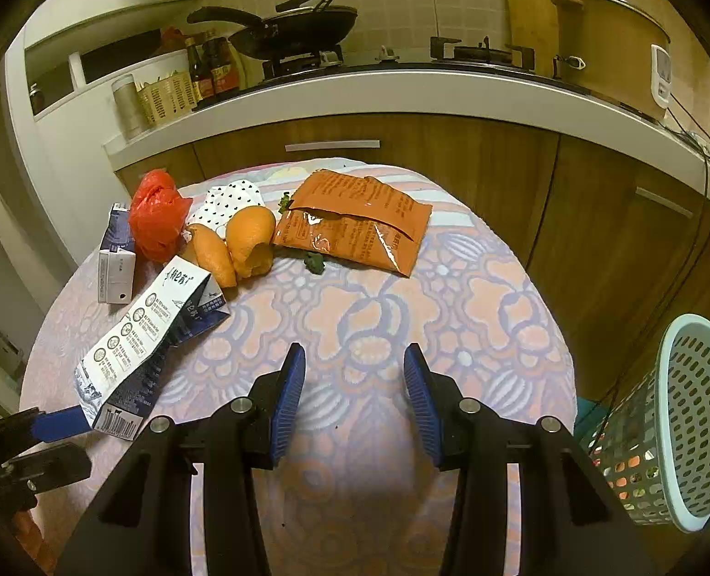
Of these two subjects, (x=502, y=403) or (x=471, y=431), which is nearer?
(x=471, y=431)

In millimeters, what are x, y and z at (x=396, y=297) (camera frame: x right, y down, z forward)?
(25, 6, 172)

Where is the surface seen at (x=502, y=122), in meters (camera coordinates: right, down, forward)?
(0.171, -0.192, 0.255)

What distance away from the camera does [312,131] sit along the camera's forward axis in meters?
0.35

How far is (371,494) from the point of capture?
101 mm

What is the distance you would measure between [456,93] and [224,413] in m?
0.34

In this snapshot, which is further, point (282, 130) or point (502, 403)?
point (282, 130)

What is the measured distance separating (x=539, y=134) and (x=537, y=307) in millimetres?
234

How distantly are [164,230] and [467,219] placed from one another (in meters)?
0.24

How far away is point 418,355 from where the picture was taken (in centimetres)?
11.1

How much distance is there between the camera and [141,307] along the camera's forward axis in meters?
0.15

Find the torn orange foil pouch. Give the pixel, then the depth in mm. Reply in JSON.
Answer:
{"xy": [357, 225], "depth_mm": 190}

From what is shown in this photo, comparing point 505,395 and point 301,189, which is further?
point 301,189

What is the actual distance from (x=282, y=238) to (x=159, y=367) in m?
0.13

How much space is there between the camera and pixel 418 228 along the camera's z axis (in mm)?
197

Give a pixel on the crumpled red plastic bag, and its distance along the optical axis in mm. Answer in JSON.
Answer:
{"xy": [156, 220], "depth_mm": 172}

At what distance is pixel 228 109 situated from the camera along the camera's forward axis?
34.0 cm

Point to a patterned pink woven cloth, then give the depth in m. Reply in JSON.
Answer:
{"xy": [384, 302], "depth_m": 0.171}

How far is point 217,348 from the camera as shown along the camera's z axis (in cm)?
16.6

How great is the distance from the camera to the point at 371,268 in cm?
19.1

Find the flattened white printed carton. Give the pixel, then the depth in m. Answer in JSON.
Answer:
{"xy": [142, 339], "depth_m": 0.139}
